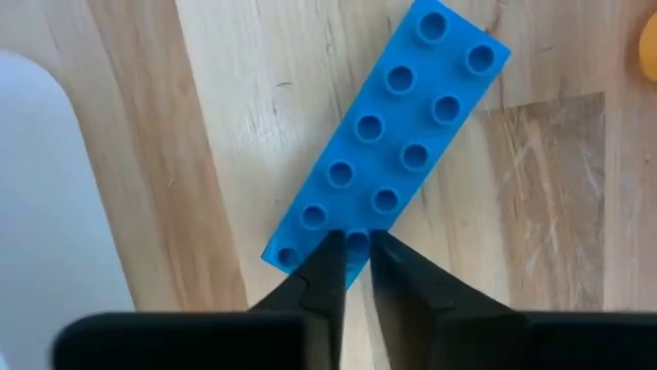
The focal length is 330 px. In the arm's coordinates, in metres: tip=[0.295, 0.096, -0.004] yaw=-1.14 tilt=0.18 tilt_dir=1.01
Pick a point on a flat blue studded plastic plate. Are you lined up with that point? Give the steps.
Flat blue studded plastic plate: pixel (388, 164)
Spot straight below the gripper: (361, 237)
Offset right in the image ≈ 0.007 m
Offset up in the image ≈ 0.028 m
Image right, in the arm's axes = (cos(yaw), sin(yaw)) = (cos(-1.14), sin(-1.14)) = (0.418, -0.909)
Image up, in the arm's axes = (-sin(yaw), cos(yaw)) = (0.909, 0.418)
Move = offset right * image right + offset up * image up = 0.007 * (0.418, -0.909) + 0.028 * (0.909, 0.418) = (0.028, 0.005) m
Goal = tip + move = (0.295, 0.096) + (0.028, 0.005) = (0.323, 0.101) m
Length of the move = sqrt(0.028^2 + 0.005^2) = 0.028 m
Lined up (within 0.02 m)? 0.028 >= 0.02, so no
